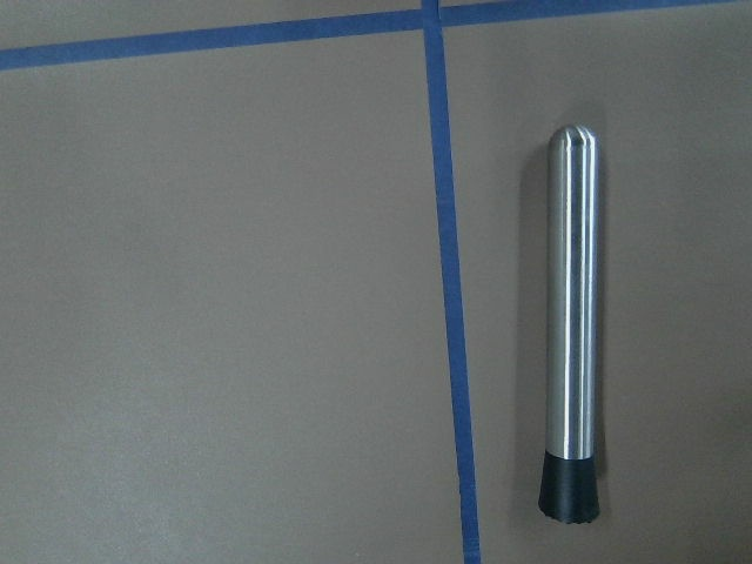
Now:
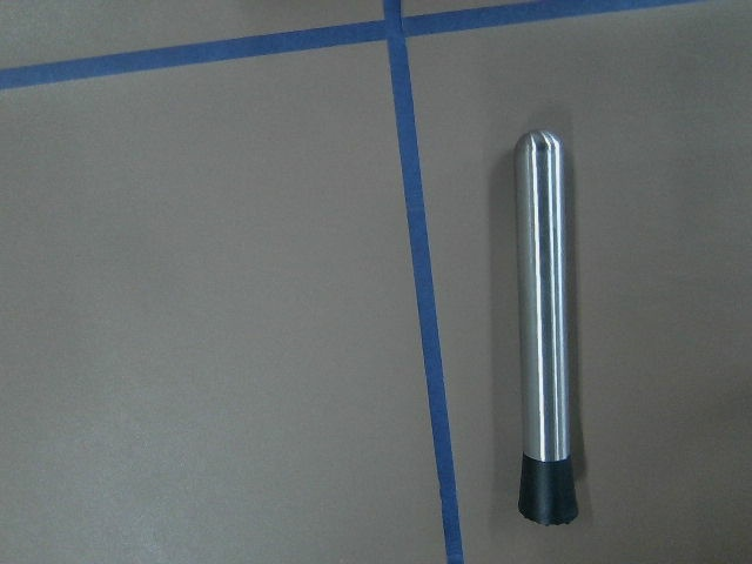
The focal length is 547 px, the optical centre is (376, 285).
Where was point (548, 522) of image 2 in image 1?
[569, 520]
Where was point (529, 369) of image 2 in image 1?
[555, 366]
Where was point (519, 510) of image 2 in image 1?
[540, 508]
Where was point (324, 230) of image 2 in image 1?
[353, 220]
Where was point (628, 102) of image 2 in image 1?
[663, 100]
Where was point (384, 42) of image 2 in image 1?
[420, 32]
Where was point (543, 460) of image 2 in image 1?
[566, 457]
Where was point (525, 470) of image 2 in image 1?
[547, 468]
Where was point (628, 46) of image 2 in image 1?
[665, 43]
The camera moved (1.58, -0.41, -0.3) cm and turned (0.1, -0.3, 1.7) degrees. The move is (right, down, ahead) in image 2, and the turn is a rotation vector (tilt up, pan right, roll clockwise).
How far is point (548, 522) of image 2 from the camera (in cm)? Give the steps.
In image 1: (569, 520)
Lens distortion: small
Corrected for the turn = (569, 520) rotated by (-0.1, 0.3, -1.7) degrees = (579, 516)
Parallax in x = 579 - 548 = 31 px
Pixels from centre = 579 - 376 = 203 px
Depth = (focal length * move right - pixels from centre * move ahead) / parallax = (547 * 1.58 - 203 * (-0.3)) / 31 = (864.26 - (-60.9)) / 31 = 925.16 / 31 = 29.8 cm
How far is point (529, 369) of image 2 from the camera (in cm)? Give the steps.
In image 1: (555, 366)
Lens distortion: small
Corrected for the turn = (555, 366) rotated by (-0.1, 0.3, -1.7) degrees = (561, 362)
Parallax in x = 561 - 529 = 32 px
Pixels from centre = 561 - 376 = 185 px
Depth = (focal length * move right - pixels from centre * move ahead) / parallax = (547 * 1.58 - 185 * (-0.3)) / 32 = (864.26 - (-55.5)) / 32 = 919.76 / 32 = 28.7 cm
